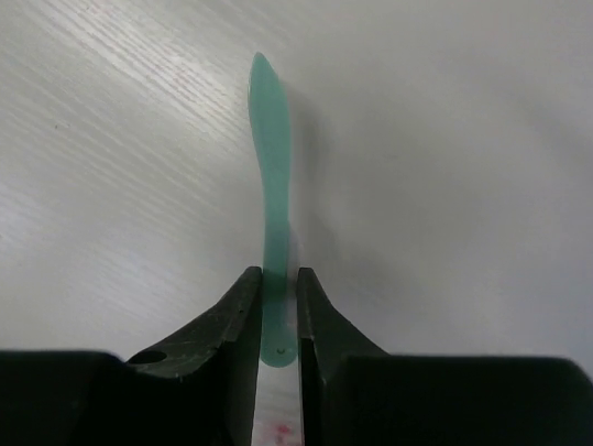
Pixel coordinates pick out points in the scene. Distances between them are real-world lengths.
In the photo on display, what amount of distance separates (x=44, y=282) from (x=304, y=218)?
114 mm

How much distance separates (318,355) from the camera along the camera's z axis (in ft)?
0.245

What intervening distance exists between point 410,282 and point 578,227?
7.9 centimetres

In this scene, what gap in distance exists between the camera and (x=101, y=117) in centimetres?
16.9

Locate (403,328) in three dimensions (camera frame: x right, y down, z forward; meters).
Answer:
(0.049, 0.048, 0.198)

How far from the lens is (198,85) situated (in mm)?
168

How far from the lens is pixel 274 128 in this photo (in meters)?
0.173

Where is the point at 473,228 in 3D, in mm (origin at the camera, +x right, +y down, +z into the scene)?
(78, 2, 188)

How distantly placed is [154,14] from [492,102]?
138 millimetres

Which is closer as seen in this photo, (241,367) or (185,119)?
(241,367)

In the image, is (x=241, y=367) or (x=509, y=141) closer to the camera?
(x=241, y=367)

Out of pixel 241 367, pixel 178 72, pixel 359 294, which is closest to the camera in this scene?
pixel 241 367

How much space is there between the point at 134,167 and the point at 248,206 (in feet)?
0.158

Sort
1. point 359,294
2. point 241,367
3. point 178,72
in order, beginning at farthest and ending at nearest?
point 359,294
point 178,72
point 241,367

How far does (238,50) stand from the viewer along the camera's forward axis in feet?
0.545

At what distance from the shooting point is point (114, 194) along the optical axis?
17.6cm

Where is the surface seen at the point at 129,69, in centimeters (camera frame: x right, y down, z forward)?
(-6.5, -5.9, 16.6)

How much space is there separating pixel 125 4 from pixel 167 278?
0.357 feet

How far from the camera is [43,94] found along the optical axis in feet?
0.544

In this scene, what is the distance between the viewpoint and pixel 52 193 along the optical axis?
0.175 meters

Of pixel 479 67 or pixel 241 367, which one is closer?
pixel 241 367

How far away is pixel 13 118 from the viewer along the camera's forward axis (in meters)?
0.167

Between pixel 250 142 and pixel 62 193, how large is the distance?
80 mm
